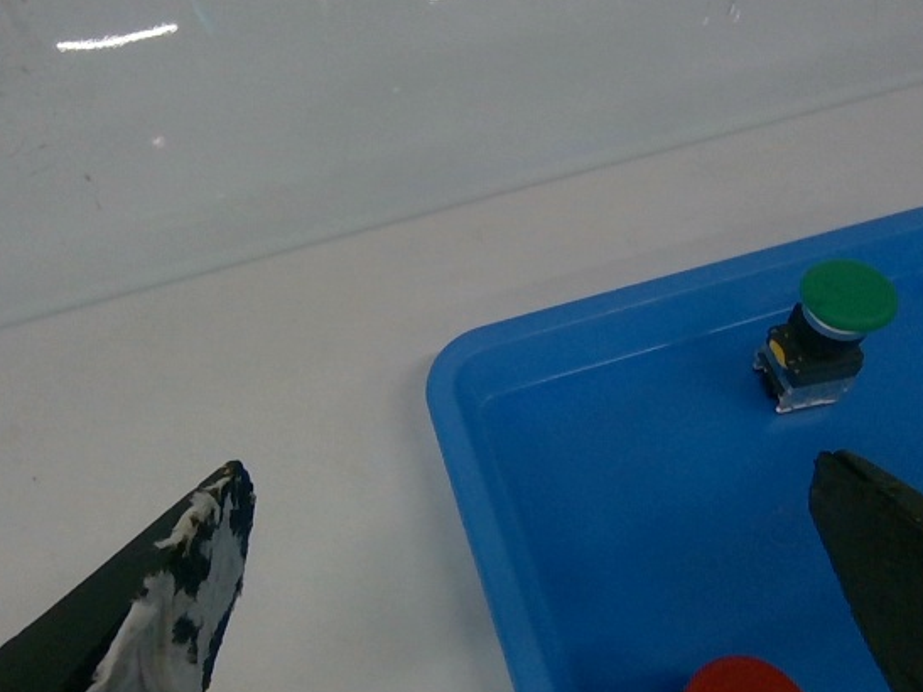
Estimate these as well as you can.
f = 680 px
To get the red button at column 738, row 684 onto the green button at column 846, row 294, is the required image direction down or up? up
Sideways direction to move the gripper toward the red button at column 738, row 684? right
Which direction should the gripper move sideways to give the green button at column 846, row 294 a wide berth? left
